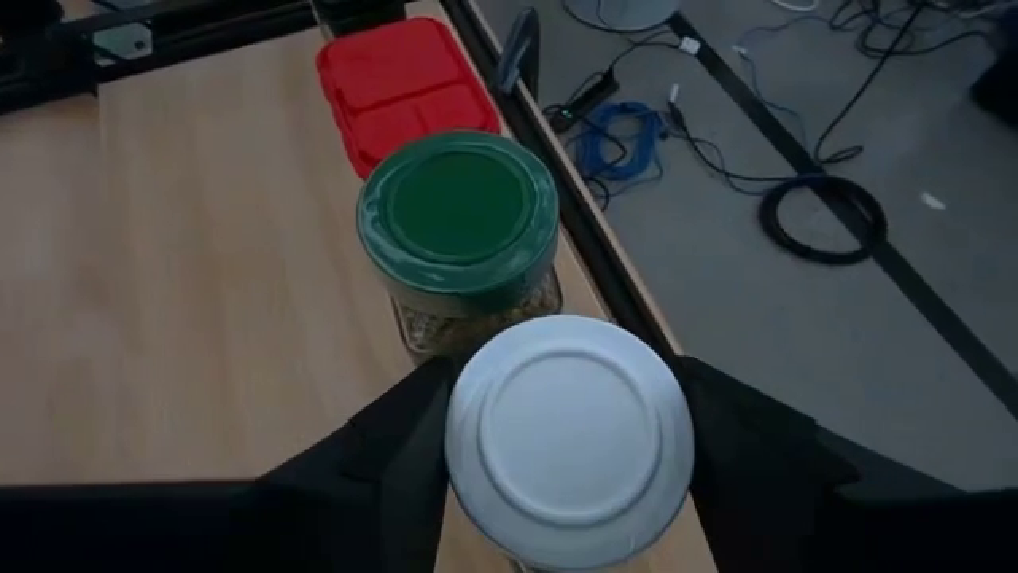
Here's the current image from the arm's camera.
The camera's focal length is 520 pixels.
I'm trying to tell which is farther from the camera, the lid at column 404, row 93 or the green-lidded jar. -> lid
What width must the gripper clear to close on the green-lidded jar in centimeters? -> 4.4
